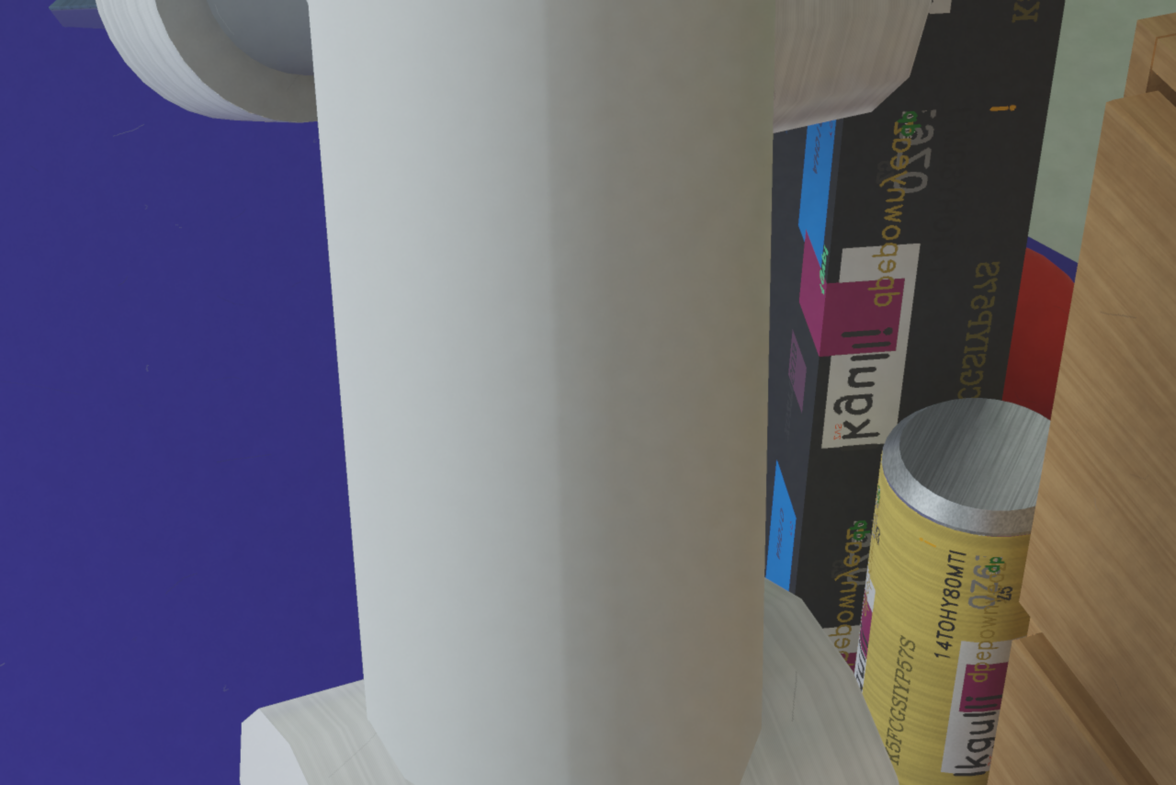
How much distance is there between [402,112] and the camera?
398 mm

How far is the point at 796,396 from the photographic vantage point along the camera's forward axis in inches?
28.76

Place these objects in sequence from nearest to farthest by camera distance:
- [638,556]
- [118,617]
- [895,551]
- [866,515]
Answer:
1. [638,556]
2. [895,551]
3. [866,515]
4. [118,617]

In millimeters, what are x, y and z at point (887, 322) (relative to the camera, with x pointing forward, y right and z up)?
(695, 79, 19)

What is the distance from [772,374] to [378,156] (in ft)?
1.200

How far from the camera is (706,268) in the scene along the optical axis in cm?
41.7

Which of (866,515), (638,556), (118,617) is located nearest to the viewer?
(638,556)

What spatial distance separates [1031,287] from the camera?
2.790ft

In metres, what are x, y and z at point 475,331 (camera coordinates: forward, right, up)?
(0.413, -0.018, 0.010)

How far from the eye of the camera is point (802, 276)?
711 mm

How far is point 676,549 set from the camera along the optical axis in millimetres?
440

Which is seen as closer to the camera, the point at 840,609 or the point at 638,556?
the point at 638,556

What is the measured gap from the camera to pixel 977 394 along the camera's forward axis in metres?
0.716

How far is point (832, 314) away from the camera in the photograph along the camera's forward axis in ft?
2.266

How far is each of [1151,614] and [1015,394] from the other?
0.307 metres

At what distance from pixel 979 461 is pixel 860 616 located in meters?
0.105

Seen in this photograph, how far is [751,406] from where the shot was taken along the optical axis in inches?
17.49

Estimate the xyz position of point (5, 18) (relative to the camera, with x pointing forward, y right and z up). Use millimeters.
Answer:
(1088, -240, 154)

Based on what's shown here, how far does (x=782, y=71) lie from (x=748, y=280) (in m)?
0.122

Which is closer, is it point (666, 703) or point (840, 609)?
point (666, 703)

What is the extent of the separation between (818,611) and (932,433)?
9.8 centimetres

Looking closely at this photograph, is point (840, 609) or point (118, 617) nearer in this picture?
point (840, 609)

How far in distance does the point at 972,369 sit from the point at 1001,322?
16mm
